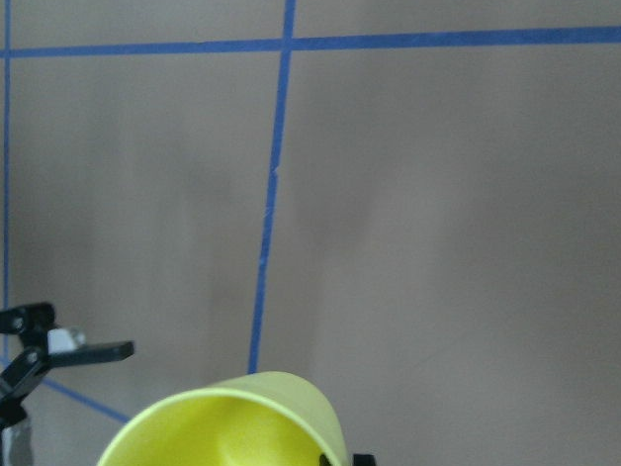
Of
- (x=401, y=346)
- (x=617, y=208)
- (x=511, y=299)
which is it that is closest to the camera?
(x=617, y=208)

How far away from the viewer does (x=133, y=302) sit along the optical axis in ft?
1.630

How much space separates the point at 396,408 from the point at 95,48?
0.475 metres

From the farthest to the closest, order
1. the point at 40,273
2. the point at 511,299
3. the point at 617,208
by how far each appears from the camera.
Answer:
the point at 40,273 → the point at 511,299 → the point at 617,208

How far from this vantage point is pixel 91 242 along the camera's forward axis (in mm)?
518

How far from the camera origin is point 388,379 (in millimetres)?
379

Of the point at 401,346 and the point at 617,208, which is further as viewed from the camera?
the point at 401,346

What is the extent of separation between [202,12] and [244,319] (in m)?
0.294

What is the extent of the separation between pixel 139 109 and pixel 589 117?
0.405 meters

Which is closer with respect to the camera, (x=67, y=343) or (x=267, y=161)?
(x=67, y=343)

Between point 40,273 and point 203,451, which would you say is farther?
point 40,273

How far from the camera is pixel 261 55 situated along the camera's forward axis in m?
0.408

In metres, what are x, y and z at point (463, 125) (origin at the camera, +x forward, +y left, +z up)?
(0.339, -0.113, 0.080)

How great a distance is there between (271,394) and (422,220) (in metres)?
0.235

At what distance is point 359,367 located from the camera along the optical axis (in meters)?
0.388

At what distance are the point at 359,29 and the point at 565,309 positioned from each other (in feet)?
0.861

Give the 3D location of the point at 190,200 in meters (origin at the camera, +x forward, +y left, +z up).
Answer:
(0.453, 0.119, 0.032)

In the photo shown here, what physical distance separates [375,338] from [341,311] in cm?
3.6

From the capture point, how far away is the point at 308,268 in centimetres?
40.2

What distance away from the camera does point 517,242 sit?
329 millimetres

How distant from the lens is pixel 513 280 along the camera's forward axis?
0.332m

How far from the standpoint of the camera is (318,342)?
40.3 cm

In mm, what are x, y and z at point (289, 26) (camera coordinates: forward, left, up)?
(394, 18, 179)
